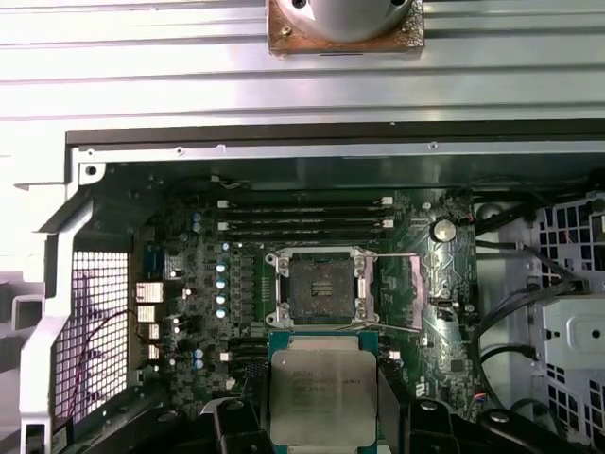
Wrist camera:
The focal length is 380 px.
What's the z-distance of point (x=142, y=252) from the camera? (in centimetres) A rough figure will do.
Approximately 33 cm.

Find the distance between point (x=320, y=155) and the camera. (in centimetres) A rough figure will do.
About 20 cm from the camera.

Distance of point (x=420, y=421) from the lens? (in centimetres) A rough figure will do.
Looks like 10 cm.

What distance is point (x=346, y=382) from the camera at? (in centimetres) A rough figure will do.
Estimated at 15 cm.

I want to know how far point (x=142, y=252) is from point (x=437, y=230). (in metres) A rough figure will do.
I'd say 0.27 m.

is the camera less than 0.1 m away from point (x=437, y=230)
no

